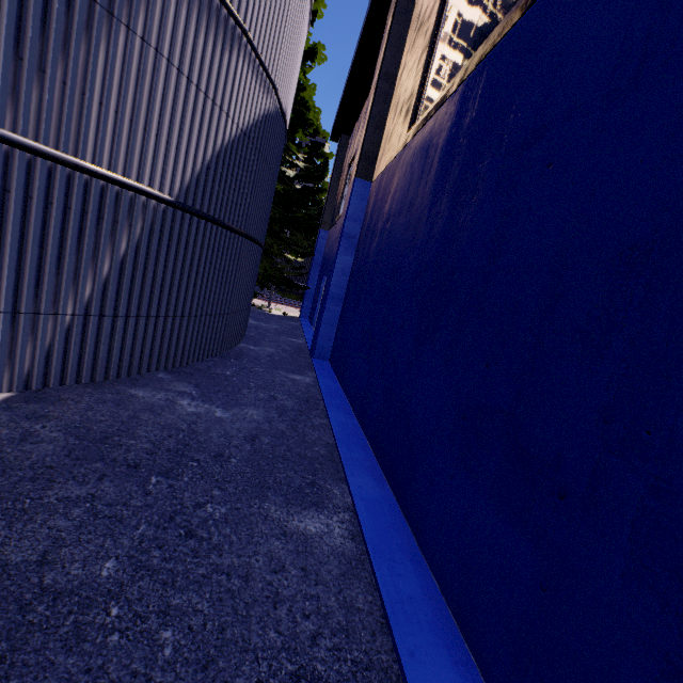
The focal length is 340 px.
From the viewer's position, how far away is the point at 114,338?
501 cm

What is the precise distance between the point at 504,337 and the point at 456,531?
153 cm

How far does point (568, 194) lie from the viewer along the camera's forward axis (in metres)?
2.23

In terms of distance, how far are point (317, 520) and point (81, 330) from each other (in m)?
3.99

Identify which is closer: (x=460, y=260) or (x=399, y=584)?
(x=399, y=584)

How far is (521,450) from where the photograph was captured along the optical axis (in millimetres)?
2158

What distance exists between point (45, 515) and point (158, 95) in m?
5.08

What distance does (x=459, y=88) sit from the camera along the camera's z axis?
14.7 feet

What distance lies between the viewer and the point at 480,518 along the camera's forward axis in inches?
93.9

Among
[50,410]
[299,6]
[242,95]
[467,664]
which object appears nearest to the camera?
[467,664]

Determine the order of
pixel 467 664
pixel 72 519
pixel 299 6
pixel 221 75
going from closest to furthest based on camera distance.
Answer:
pixel 467 664, pixel 72 519, pixel 221 75, pixel 299 6

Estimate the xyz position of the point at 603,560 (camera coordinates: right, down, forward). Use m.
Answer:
(1.19, 1.00, 1.55)

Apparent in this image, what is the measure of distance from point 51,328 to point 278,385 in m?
3.59

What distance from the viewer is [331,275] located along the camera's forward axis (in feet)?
31.1

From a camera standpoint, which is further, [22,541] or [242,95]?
[242,95]

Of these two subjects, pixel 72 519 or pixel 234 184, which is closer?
pixel 72 519

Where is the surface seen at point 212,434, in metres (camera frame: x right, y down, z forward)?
(-1.60, 1.16, 4.26)

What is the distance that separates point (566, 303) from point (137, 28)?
5.69 m

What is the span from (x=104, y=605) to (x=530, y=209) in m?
3.84

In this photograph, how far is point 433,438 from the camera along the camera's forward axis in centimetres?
323

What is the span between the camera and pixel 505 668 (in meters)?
1.93

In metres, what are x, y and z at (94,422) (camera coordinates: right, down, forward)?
(-2.82, 0.92, 3.90)

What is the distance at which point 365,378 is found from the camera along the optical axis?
19.2ft
